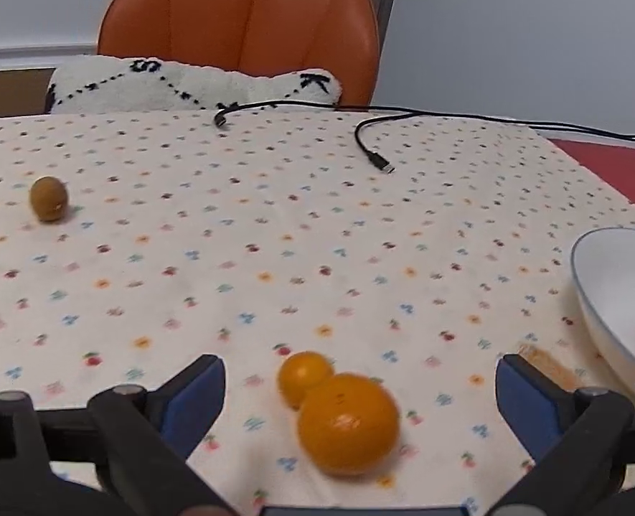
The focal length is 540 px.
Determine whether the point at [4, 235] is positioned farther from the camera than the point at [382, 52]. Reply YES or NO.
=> NO.
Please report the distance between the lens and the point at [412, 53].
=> Around 167.4 centimetres.
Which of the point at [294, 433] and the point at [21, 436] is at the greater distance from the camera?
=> The point at [294, 433].
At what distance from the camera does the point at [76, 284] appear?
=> Around 26.4 centimetres.
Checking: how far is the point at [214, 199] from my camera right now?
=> Around 36.3 centimetres.
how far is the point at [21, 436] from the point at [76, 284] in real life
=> Around 20.3 centimetres.
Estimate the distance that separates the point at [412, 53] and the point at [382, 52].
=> Around 19.8 centimetres.
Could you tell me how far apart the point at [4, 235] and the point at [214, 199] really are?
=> Around 14.6 centimetres.
